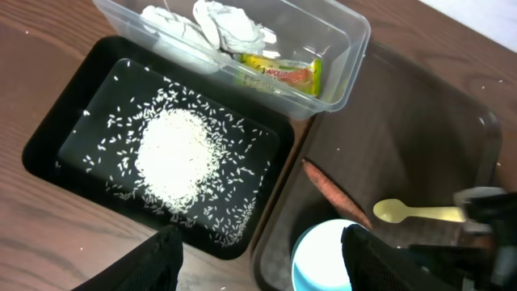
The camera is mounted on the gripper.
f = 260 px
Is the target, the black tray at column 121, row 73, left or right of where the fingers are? left
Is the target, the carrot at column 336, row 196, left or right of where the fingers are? right
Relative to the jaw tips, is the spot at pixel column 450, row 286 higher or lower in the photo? lower
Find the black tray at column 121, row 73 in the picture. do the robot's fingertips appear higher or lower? lower
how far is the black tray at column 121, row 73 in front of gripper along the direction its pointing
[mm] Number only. 286
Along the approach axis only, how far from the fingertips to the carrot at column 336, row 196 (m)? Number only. 0.218
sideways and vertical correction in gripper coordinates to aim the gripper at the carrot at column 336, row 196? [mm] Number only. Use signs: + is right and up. 103, -146
